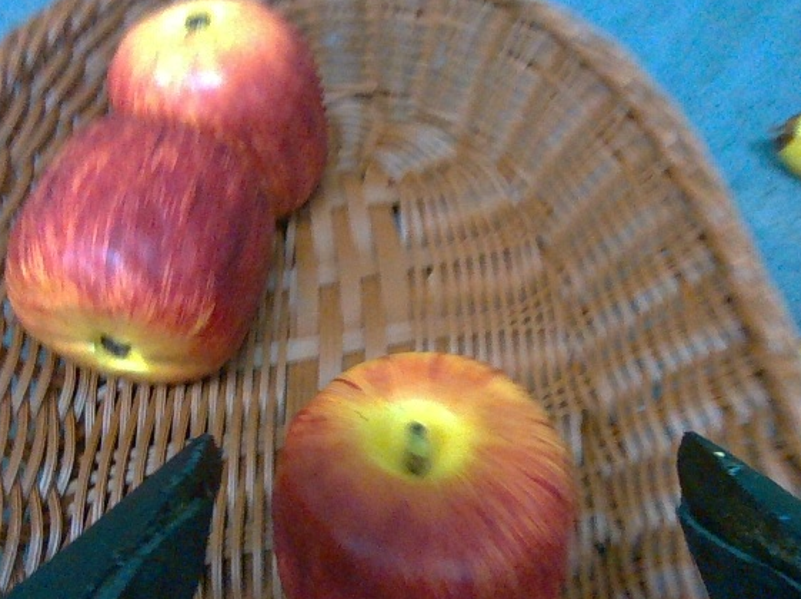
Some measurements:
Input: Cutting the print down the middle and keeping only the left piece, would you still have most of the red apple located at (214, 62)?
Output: yes
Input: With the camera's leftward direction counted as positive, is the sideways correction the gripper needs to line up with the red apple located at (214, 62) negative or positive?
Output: positive
